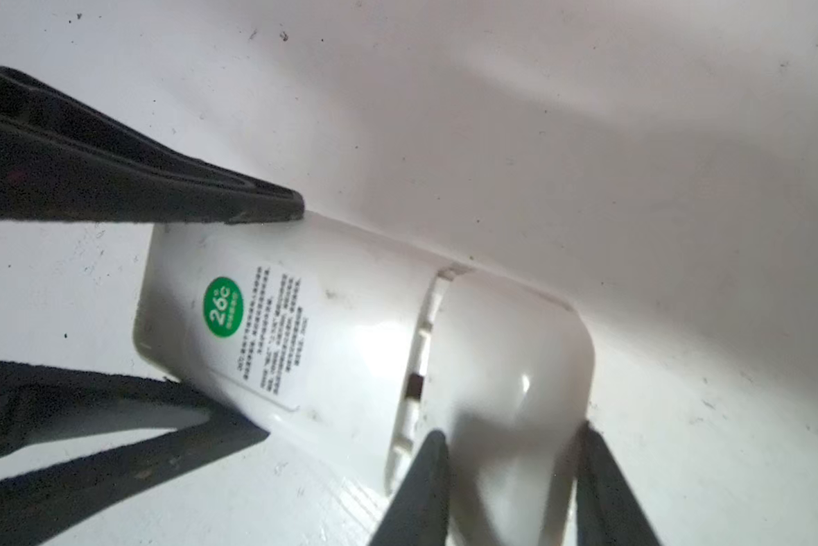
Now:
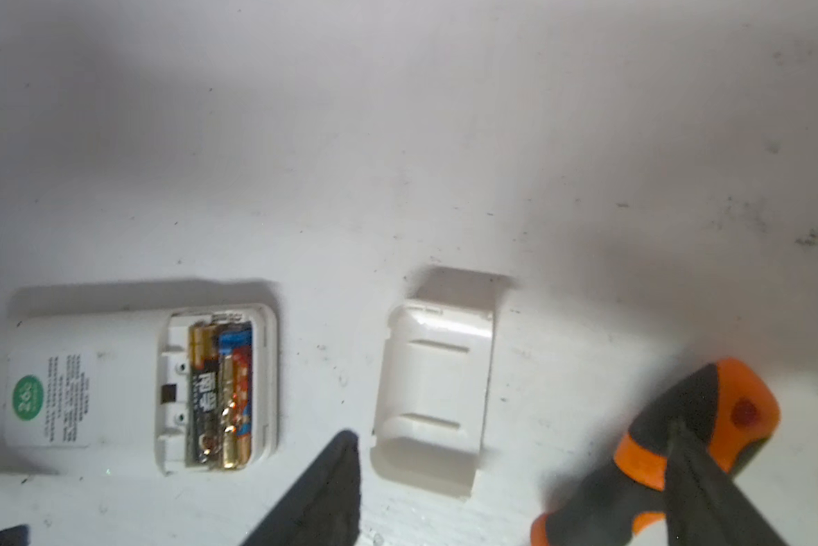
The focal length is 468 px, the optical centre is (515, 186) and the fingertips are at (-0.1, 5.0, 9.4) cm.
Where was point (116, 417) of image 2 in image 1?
[337, 389]
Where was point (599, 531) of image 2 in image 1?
out of view
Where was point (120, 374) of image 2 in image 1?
[353, 334]
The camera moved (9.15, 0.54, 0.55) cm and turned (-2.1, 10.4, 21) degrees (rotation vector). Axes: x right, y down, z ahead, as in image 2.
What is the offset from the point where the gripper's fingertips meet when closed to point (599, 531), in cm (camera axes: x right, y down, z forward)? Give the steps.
Match in image 1: out of view, so can't triangulate
Depth ≈ 13.1 cm
Right of the camera ≈ 2.4 cm
Down from the camera ≈ 9.1 cm
Offset = (right, down, depth) - fingertips = (2.4, 9.1, 13.1) - (-0.1, 5.0, 9.4) = (2.5, 4.1, 3.7) cm
Between the fingers? no
